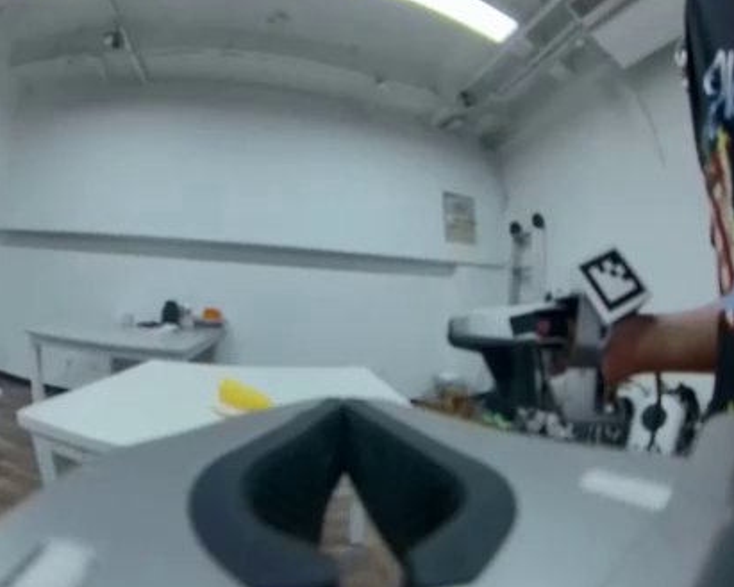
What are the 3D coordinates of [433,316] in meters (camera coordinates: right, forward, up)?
(0.671, 2.730, -0.240)

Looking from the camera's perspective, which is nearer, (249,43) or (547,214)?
(249,43)

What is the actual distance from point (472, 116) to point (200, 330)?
336.4 centimetres

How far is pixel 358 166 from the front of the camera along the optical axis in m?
2.377

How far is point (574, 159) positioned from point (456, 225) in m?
1.347

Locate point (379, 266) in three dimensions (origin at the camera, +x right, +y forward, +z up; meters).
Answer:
(0.121, 2.546, 0.253)

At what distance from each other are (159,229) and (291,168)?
1254 millimetres

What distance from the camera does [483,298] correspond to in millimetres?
2892

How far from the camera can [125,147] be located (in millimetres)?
1636

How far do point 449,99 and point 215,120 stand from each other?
2.285 m

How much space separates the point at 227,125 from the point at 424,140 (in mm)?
2029

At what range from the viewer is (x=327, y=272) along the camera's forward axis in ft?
7.803

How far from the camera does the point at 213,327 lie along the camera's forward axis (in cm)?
197.2

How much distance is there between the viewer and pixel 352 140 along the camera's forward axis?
2.366m

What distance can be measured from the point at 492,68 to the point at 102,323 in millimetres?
4323

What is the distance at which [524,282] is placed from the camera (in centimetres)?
272.8

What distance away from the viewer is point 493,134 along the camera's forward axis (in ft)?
9.400

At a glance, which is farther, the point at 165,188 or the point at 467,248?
the point at 467,248

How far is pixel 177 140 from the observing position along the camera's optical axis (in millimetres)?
1807

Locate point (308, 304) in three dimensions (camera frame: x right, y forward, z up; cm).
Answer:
(-51.3, 231.7, -9.9)
